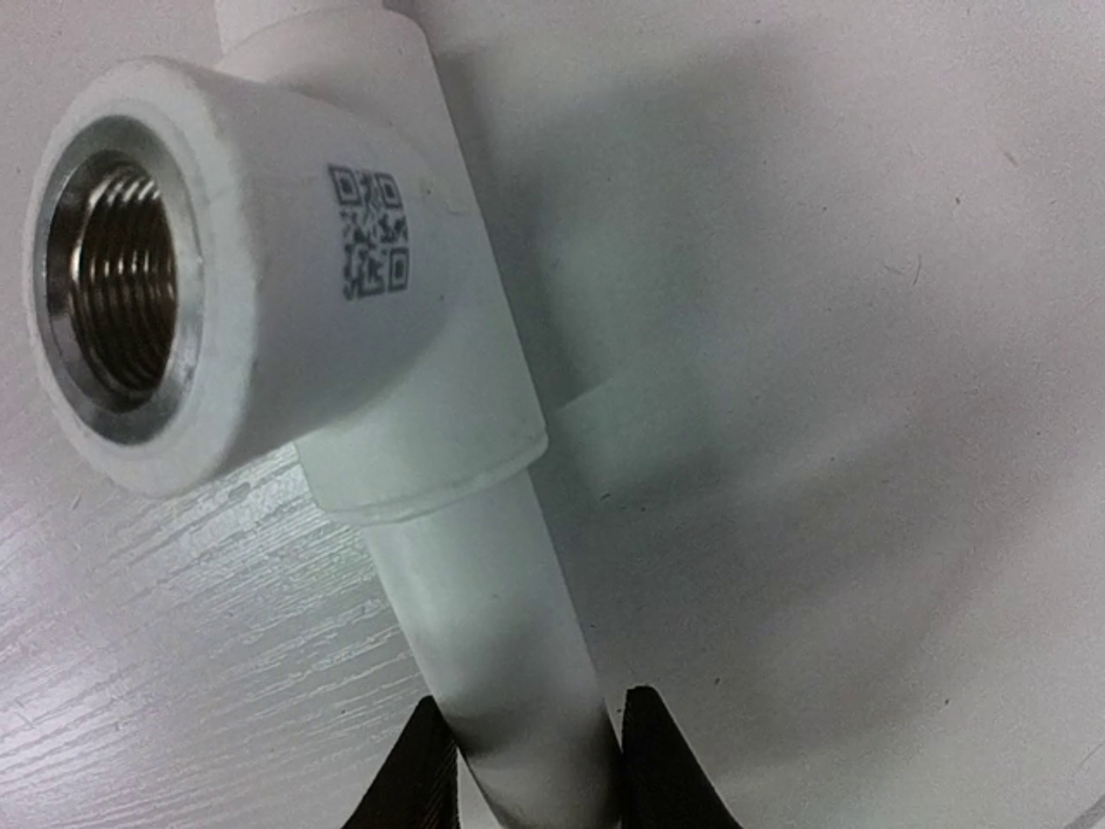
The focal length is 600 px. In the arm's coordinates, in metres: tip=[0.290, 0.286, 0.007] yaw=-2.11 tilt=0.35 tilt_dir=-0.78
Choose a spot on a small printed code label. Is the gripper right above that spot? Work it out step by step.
Small printed code label: pixel (370, 199)
Going straight down, the gripper lands at: (553, 713)
Offset right in the image ≈ -0.021 m
Offset up in the image ≈ 0.076 m
Image right, in the arm's axes = (cos(yaw), sin(yaw)) = (cos(-2.11), sin(-2.11)) = (-0.513, -0.858)
Image up, in the arm's axes = (-sin(yaw), cos(yaw)) = (0.858, -0.513)
Move = offset right × image right + offset up × image up = -0.021 × (-0.513, -0.858) + 0.076 × (0.858, -0.513) = (0.076, -0.021) m
Goal = tip + move = (0.290, 0.286) + (0.076, -0.021) = (0.366, 0.265) m
Distance to move = √(0.076² + (-0.021)²) = 0.079 m
Lined up (within 0.02 m)? 0.079 ≥ 0.02, so no
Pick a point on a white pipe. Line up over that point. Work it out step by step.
White pipe: pixel (470, 570)
Going straight down, the gripper lands at: (553, 713)
Offset right in the image ≈ -0.012 m
Offset up in the image ≈ 0.034 m
Image right, in the arm's axes = (cos(yaw), sin(yaw)) = (cos(-2.11), sin(-2.11)) = (-0.513, -0.858)
Image up, in the arm's axes = (-sin(yaw), cos(yaw)) = (0.858, -0.513)
Move = offset right × image right + offset up × image up = -0.012 × (-0.513, -0.858) + 0.034 × (0.858, -0.513) = (0.035, -0.007) m
Goal = tip + move = (0.290, 0.286) + (0.035, -0.007) = (0.325, 0.279) m
Distance to move = √(0.035² + (-0.007)²) = 0.036 m
Already lined up (within 0.02 m)? 0.036 ≥ 0.02, so no
